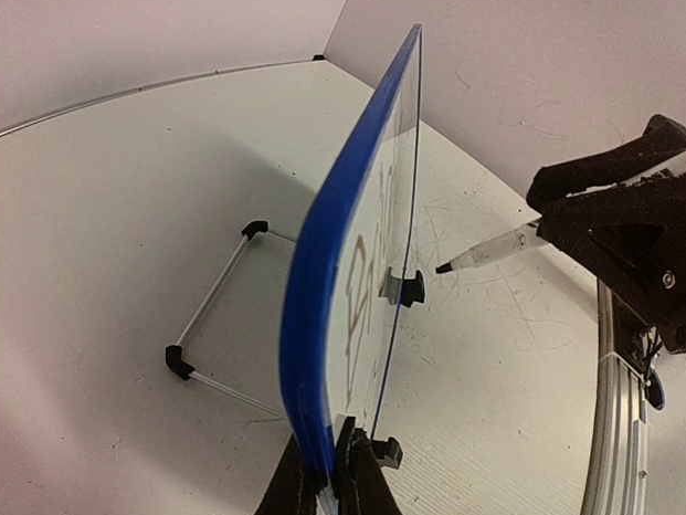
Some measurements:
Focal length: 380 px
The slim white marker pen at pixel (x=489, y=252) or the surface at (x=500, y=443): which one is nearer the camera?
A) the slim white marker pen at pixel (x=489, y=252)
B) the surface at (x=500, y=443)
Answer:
A) the slim white marker pen at pixel (x=489, y=252)
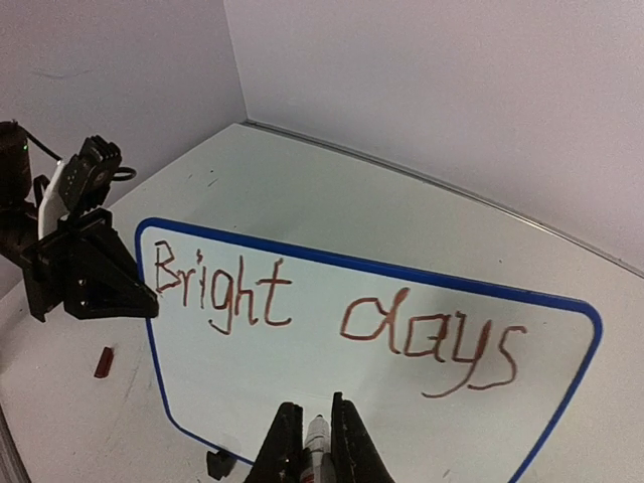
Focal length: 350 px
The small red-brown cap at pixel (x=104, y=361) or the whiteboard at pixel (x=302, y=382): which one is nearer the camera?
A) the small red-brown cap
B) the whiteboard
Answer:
B) the whiteboard
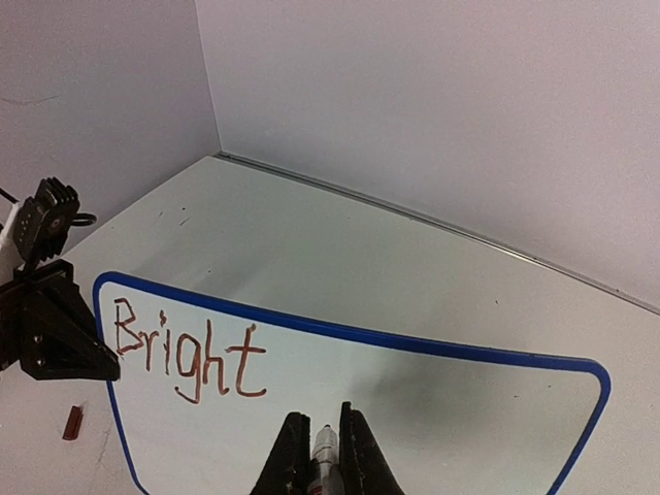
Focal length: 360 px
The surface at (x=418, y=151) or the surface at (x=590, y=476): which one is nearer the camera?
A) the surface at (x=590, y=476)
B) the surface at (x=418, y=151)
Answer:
A) the surface at (x=590, y=476)
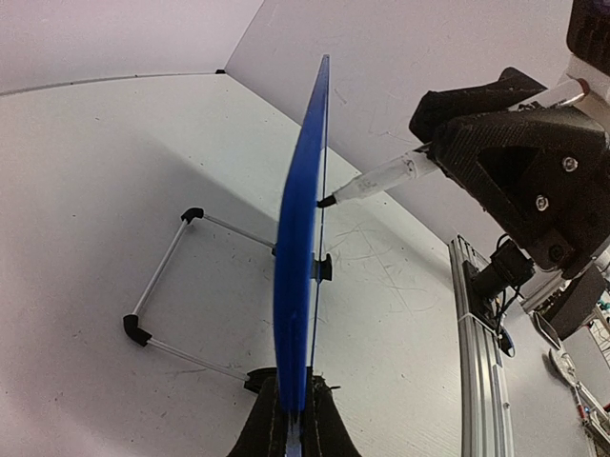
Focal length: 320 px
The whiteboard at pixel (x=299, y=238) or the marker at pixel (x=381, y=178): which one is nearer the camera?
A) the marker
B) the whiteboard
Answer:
B) the whiteboard
